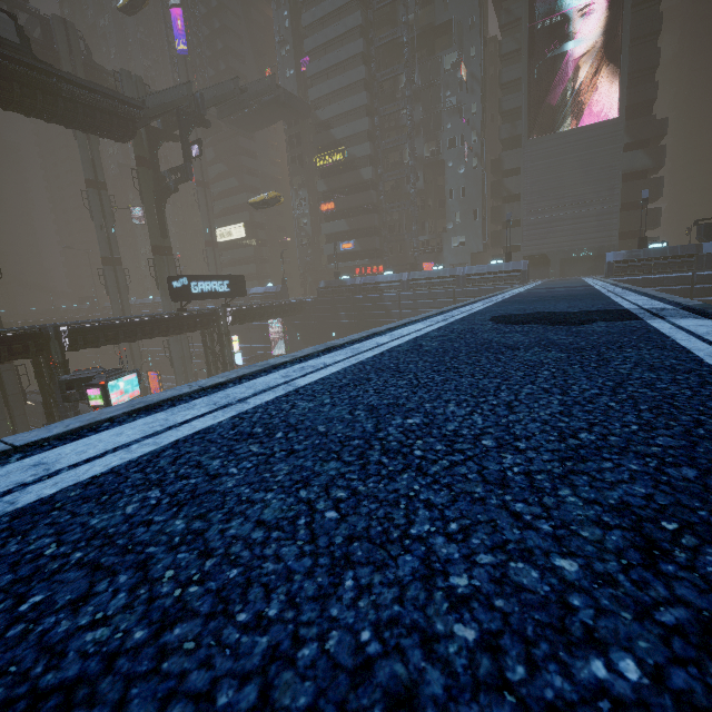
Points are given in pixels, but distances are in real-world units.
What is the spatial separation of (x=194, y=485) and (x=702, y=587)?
1.62 m

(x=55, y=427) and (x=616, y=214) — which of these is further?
(x=616, y=214)

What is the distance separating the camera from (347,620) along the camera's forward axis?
0.83 meters

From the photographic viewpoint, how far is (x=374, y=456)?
1608mm

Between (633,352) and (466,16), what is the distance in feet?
183

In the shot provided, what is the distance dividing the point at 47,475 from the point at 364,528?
159 centimetres

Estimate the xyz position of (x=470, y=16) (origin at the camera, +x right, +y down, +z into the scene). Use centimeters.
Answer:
(1317, -3926, 4112)

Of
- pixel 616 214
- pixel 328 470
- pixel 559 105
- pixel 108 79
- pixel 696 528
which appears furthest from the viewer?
pixel 559 105

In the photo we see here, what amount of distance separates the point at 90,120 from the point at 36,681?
4094cm

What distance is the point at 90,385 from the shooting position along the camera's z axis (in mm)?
17641

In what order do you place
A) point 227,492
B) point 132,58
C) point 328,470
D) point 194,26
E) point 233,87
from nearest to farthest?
point 227,492 < point 328,470 < point 233,87 < point 194,26 < point 132,58

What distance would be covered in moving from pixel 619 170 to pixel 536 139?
8955mm

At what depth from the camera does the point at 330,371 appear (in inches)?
133

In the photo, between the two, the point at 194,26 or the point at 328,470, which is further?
the point at 194,26

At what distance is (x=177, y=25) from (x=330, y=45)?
35.5 m

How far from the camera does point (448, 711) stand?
0.63 metres

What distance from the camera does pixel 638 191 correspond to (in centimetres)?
3797

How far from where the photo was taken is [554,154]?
38.5 m

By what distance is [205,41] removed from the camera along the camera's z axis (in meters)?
57.5

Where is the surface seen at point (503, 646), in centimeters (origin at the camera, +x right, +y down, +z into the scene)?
(31, 60, 74)

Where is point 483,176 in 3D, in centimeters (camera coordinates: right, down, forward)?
(1580, -2229, 4416)

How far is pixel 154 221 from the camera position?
127 ft

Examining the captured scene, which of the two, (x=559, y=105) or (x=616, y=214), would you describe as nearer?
(x=616, y=214)
